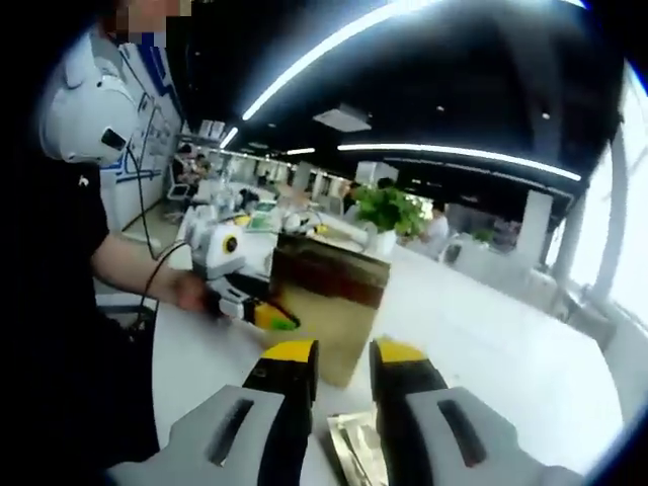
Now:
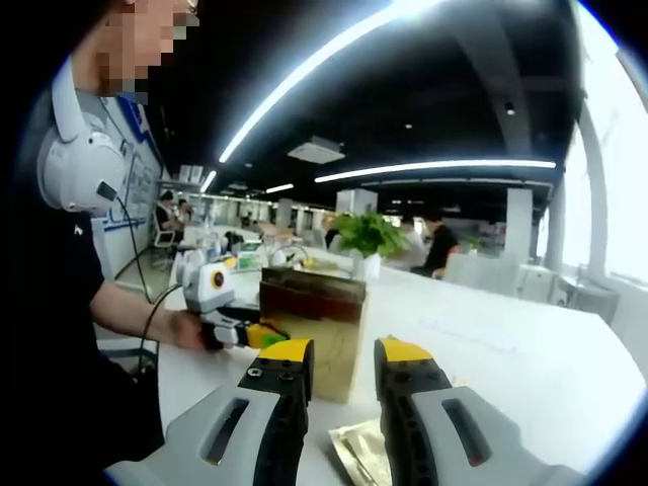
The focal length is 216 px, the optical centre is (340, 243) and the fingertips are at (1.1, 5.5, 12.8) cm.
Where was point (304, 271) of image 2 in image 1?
[319, 240]
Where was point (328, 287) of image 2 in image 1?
[349, 266]
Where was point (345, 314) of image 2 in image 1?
[361, 295]
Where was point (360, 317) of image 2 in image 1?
[377, 300]
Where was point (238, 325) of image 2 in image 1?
[246, 300]
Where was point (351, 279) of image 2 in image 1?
[369, 257]
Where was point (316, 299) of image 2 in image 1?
[333, 276]
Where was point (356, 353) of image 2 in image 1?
[366, 336]
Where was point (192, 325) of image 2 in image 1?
[196, 287]
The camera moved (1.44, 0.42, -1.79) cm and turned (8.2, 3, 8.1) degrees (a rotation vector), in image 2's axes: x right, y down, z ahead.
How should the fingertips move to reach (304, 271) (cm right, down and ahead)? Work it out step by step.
Match in image 1: (319, 240)
Lens distortion: small
Corrected for the turn = (319, 240) rotated by (-8.2, -3, -8.1) degrees = (309, 275)
Parallax in x = 309 - 304 = 5 px, too small to triangulate
Estimated depth ≈ 23.9 cm
Right of the camera ≈ -4.1 cm
Down from the camera ≈ 3.2 cm
From the fingertips = (right, down, depth) - fingertips = (-4.1, 3.2, 23.9) - (1.1, 5.5, 12.8) = (-5.2, -2.3, 11.1) cm
Between the fingers? no
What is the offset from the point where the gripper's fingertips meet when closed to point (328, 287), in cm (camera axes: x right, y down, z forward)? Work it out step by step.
Match in image 1: (349, 266)
Lens distortion: small
Corrected for the turn = (349, 266) rotated by (-8.2, -3, -8.1) degrees = (343, 297)
Parallax in x = 343 - 328 = 15 px
Pixels from centre = 343 - 340 = 3 px
Depth = (focal length · move right - pixels from centre · move ahead) / parallax = (216 · 1.44 - 3 · (-1.79)) / 15 = (311.04 - (-5.37)) / 15 = 316.41 / 15 = 21.1 cm
Right of the camera = (x - centre x) · depth / focal length = (328 - 340) · 21.1 / 216 = -1.2 cm
Down from the camera = (y - centre y) · depth / focal length = (287 - 243) · 21.1 / 216 = 4.3 cm
From the fingertips = (right, down, depth) - fingertips = (-1.2, 4.3, 21.1) - (1.1, 5.5, 12.8) = (-2.3, -1.2, 8.3) cm
Between the fingers? no
